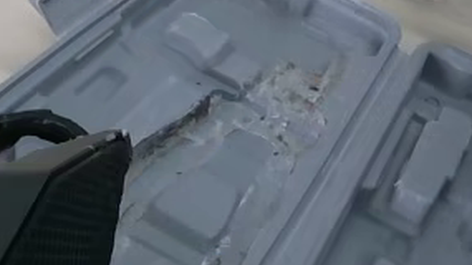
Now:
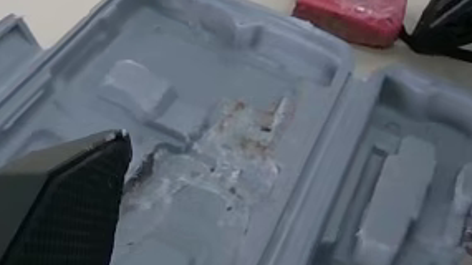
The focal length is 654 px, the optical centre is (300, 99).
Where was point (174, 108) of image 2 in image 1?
[231, 59]
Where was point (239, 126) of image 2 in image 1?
[289, 83]
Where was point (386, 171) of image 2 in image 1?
[426, 134]
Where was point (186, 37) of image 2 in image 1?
[244, 2]
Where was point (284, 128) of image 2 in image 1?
[332, 86]
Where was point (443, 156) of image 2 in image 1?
out of view
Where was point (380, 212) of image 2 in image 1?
[417, 169]
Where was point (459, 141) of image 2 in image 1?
out of view
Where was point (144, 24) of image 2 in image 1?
out of view
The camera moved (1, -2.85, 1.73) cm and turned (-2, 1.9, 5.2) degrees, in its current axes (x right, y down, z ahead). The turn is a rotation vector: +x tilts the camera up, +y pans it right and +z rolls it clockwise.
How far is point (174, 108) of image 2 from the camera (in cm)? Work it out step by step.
In image 1: (231, 59)
Lens distortion: small
Corrected for the turn = (231, 59) rotated by (2, -1.9, -5.2) degrees = (204, 43)
Disparity in y = 43 - 108 = -65 px
Pixels from centre = 43 - 99 = -56 px
Depth = (focal length * move down - pixels from centre * move ahead) / disparity = (654 * (-2.85) - (-56) * 1.73) / (-65) = (-1863.9 - (-96.88)) / (-65) = -1767.02 / (-65) = 27.2 cm
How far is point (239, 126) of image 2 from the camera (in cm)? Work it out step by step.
In image 1: (289, 83)
Lens distortion: small
Corrected for the turn = (289, 83) rotated by (2, -1.9, -5.2) degrees = (265, 62)
Disparity in y = 62 - 126 = -64 px
Pixels from centre = 62 - 99 = -37 px
Depth = (focal length * move down - pixels from centre * move ahead) / disparity = (654 * (-2.85) - (-37) * 1.73) / (-64) = (-1863.9 - (-64.01)) / (-64) = -1799.89 / (-64) = 28.1 cm
